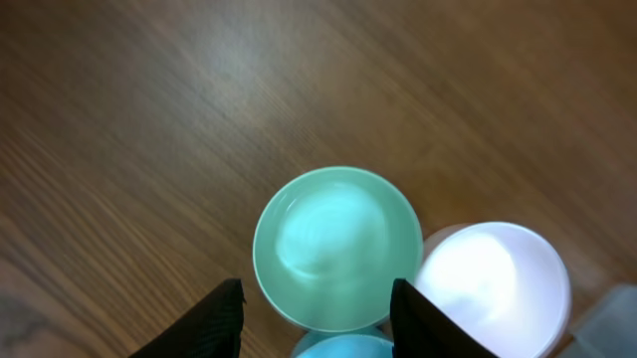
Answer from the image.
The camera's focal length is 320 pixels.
**Question:** How much greater is the camera distance to point column 96, row 303 than to point column 441, row 318? (Unit: metres) Number only.
**Answer:** 0.198

**Question:** How far is point column 376, row 97 from where the picture was taken? (Unit: metres) Number only.
**Answer:** 0.266

**Question:** Give me the depth of point column 88, row 311. (Unit: metres) Number only.
**Answer:** 0.267

